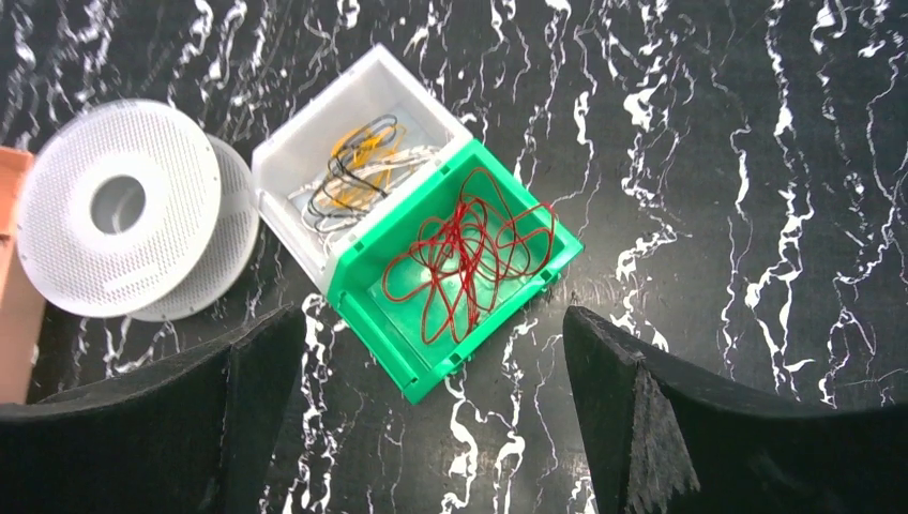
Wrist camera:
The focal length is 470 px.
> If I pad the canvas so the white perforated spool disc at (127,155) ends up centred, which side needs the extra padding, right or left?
left
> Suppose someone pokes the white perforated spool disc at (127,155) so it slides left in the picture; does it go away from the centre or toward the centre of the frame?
away from the centre
